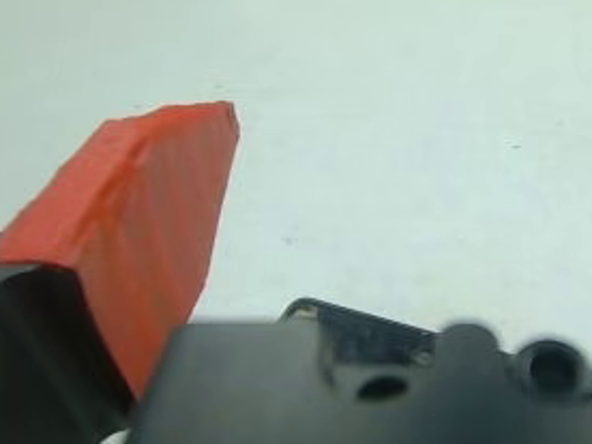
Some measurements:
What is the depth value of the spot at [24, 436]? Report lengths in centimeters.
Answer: 8.1
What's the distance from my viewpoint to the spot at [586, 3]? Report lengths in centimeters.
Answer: 44.5
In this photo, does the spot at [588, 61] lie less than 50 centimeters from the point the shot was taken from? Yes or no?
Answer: Yes.
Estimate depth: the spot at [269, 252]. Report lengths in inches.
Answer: 9.5
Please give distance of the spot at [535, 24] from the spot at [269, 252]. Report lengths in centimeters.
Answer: 28.4
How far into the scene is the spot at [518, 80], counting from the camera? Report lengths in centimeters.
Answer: 34.4
